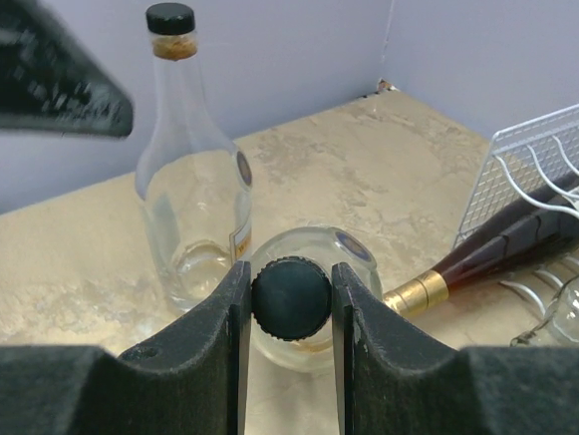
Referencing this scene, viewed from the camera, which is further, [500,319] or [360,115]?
[360,115]

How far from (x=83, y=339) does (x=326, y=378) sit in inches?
8.45

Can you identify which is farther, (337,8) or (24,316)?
(337,8)

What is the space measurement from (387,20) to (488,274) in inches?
20.52

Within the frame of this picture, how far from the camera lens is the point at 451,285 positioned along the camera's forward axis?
0.379 metres

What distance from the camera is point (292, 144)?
62.2 centimetres

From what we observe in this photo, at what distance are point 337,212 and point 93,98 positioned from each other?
1.340ft

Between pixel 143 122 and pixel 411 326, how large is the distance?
1.822ft

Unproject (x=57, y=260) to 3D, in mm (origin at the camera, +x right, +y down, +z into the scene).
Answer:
(-238, 45, 446)

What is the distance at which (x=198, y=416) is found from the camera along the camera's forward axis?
6.1 centimetres

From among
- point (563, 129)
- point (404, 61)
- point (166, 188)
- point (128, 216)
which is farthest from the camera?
point (404, 61)

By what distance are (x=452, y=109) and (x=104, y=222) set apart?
548 millimetres

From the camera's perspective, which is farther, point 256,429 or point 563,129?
point 563,129

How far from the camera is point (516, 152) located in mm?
412

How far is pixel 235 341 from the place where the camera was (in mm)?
95

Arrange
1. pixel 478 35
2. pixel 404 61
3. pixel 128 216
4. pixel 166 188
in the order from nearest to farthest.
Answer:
pixel 166 188 < pixel 128 216 < pixel 478 35 < pixel 404 61

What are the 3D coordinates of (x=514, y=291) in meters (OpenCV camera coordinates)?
(0.229, 0.076, 0.432)

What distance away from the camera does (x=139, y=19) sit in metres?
0.507

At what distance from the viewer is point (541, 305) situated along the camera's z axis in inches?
15.68

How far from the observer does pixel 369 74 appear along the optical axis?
0.785 m

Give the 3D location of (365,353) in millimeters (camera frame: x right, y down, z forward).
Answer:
(13, 24, 74)

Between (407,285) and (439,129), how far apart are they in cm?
37.7

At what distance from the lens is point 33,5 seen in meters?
0.113
